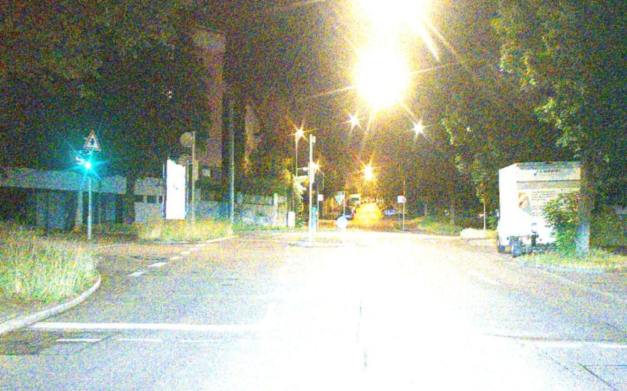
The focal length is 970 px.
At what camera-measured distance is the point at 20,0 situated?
18.1 meters

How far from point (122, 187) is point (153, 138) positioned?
48.6 feet

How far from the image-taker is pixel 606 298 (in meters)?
17.7

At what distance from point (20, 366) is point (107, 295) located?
7535 mm

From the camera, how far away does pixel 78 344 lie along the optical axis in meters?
11.3

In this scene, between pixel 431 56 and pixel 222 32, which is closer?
pixel 431 56

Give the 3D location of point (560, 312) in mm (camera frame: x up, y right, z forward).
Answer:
(-1769, 3906, 15130)

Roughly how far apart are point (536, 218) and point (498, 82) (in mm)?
12457

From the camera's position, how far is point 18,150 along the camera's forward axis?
1970 inches

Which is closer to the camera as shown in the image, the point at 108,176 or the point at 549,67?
the point at 549,67

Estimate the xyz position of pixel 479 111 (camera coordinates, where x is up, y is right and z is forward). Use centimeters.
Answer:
(358, 738, 4295)

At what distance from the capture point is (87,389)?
27.7ft

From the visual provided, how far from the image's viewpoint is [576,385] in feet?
28.1

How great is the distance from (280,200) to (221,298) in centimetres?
5758

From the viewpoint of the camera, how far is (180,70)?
51264 millimetres

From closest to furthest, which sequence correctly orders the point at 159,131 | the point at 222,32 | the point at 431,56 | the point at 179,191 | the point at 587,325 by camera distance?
the point at 587,325 < the point at 431,56 < the point at 159,131 < the point at 179,191 < the point at 222,32

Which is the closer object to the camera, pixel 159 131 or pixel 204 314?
pixel 204 314

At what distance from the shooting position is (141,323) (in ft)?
42.9

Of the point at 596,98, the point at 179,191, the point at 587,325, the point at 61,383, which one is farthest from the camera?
the point at 179,191

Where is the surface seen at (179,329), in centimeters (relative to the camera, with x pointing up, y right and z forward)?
(-163, -169, 1251)

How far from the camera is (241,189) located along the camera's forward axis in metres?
71.1

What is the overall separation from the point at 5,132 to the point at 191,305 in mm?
30705

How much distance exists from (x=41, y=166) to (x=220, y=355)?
41769 mm
